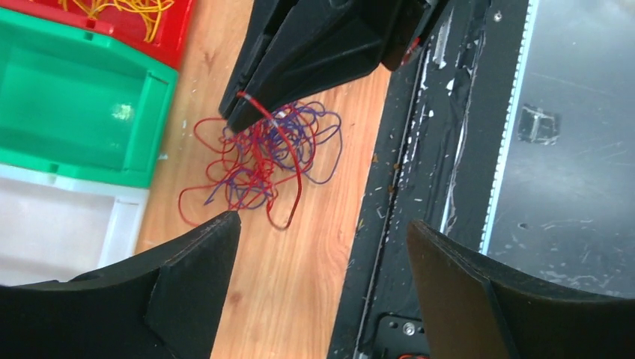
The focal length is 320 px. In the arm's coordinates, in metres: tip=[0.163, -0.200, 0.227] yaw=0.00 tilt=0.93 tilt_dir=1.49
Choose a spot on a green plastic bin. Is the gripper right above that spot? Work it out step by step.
Green plastic bin: at (87, 91)
Spot straight below the gripper: (302, 208)
Offset right in the picture ≈ -0.228 m
Offset up in the picture ≈ 0.117 m
Picture right, in the arm's axes = (cos(yaw), sin(yaw)) = (cos(0.00), sin(0.00)) = (1.000, 0.000)
Picture up, in the arm's axes = (-sin(yaw), cos(yaw)) = (0.000, 1.000)
Move = offset right × picture right + offset up × picture up = -0.228 × (1.000, 0.000) + 0.117 × (0.000, 1.000) = (-0.228, 0.117) m
Target = tip + move = (0.163, -0.200) + (-0.228, 0.117) = (-0.065, -0.083) m
Length of the move = √((-0.228)² + 0.117²) = 0.256 m
Lined up (within 0.02 m)? 0.256 ≥ 0.02, so no
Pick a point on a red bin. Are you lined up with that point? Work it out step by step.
Red bin: at (173, 31)
Spot straight below the gripper: (302, 208)
Offset right in the picture ≈ -0.132 m
Offset up in the picture ≈ 0.169 m
Picture right, in the arm's axes = (cos(yaw), sin(yaw)) = (cos(0.00), sin(0.00)) = (1.000, 0.000)
Picture up, in the arm's axes = (-sin(yaw), cos(yaw)) = (0.000, 1.000)
Move = offset right × picture right + offset up × picture up = -0.132 × (1.000, 0.000) + 0.169 × (0.000, 1.000) = (-0.132, 0.169) m
Target = tip + move = (0.163, -0.200) + (-0.132, 0.169) = (0.031, -0.031) m
Length of the move = √((-0.132)² + 0.169²) = 0.214 m
Lined up (within 0.02 m)? 0.214 ≥ 0.02, so no
